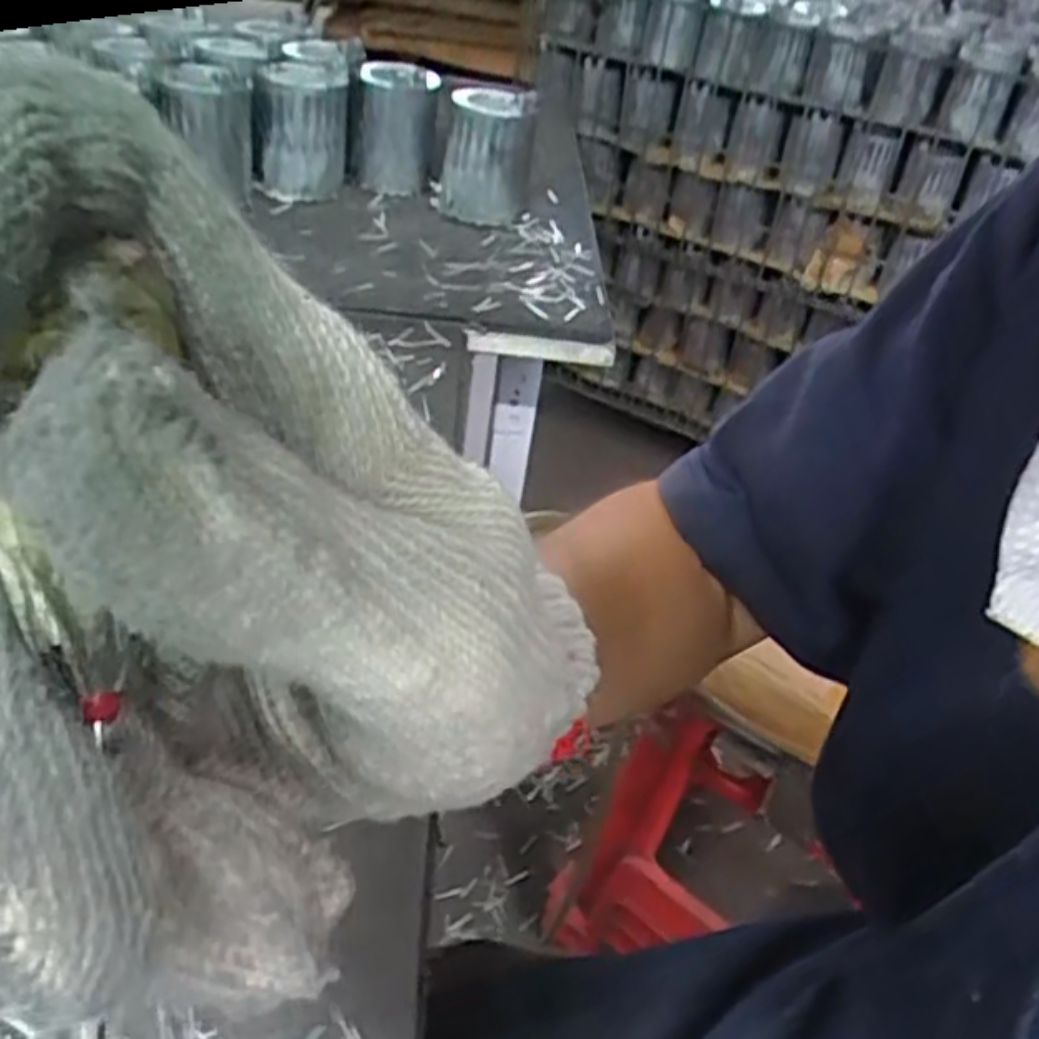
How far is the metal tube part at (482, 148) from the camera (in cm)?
102.1
